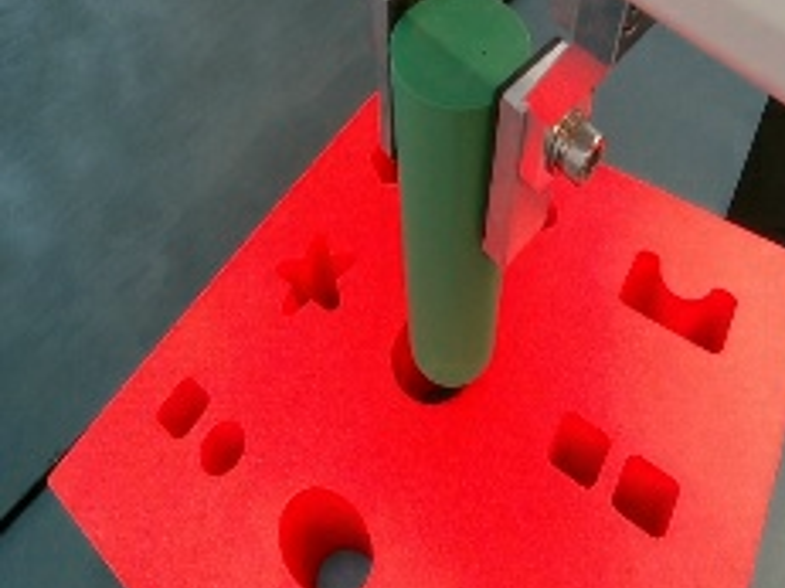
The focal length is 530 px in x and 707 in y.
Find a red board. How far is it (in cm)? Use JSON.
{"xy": [341, 409], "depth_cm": 21.0}
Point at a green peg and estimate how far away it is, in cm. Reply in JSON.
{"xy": [450, 205], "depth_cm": 12.9}
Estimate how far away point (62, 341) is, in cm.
26.5
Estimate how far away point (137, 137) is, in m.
0.287
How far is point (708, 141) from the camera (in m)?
0.333
